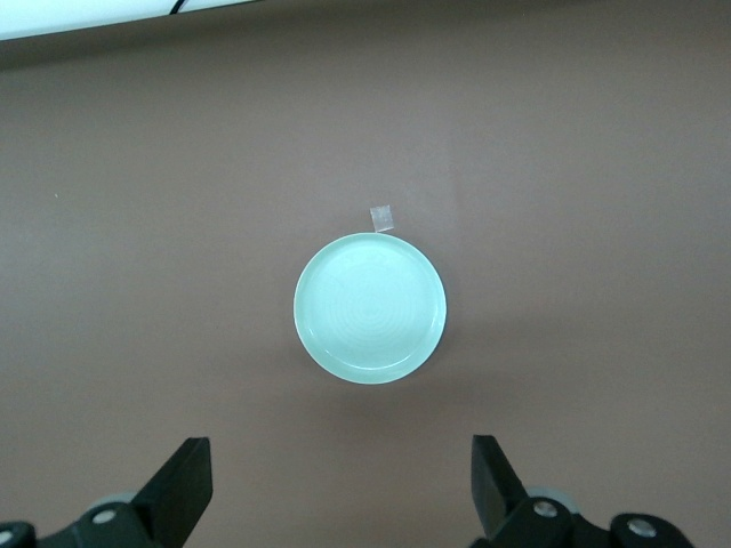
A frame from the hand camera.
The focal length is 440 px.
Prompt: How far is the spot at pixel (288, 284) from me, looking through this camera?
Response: approximately 555 mm

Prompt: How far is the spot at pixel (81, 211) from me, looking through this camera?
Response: approximately 567 mm

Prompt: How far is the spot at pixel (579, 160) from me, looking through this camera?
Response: approximately 520 mm

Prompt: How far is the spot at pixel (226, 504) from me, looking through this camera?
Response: approximately 576 mm

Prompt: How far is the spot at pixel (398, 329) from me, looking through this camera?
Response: approximately 544 mm

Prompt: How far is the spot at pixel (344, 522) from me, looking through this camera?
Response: approximately 567 mm

